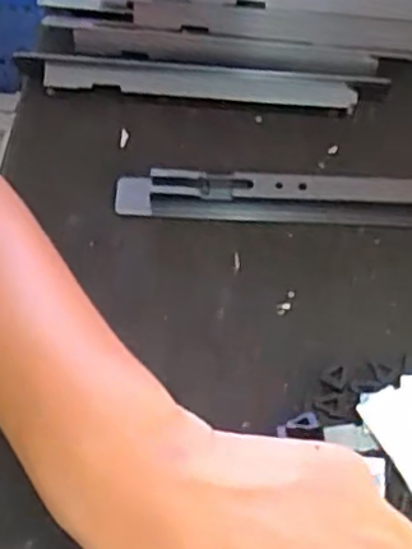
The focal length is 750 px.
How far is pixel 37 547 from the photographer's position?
31.9 centimetres

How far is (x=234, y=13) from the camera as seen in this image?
1.471ft

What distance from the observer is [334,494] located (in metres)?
0.25

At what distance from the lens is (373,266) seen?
402 mm

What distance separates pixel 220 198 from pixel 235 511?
8.24 inches

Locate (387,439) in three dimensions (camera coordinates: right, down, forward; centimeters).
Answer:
(8.3, 7.6, 33.8)

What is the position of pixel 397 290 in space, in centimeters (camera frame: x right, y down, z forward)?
(9.8, 1.0, 39.4)

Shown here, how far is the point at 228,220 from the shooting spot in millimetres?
412

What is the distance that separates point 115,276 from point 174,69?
126mm

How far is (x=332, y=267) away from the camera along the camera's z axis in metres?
0.40

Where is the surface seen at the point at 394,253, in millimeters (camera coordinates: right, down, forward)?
(99, -10, 406)

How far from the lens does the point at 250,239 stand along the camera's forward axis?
409 mm

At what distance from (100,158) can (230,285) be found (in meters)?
0.11

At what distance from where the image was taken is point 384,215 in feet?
1.35

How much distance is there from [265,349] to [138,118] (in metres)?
0.15

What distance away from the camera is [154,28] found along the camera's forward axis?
0.46 meters
